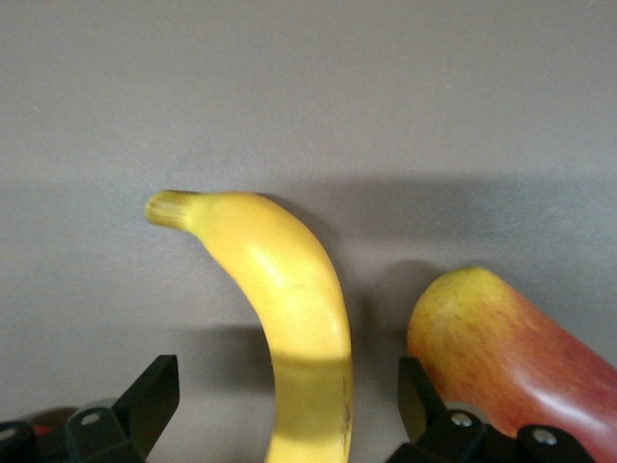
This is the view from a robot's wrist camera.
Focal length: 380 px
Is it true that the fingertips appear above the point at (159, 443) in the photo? yes
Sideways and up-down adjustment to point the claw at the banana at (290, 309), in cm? right by 0.2, up by 3.6
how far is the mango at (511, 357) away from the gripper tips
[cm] 9.0
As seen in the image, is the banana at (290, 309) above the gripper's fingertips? yes
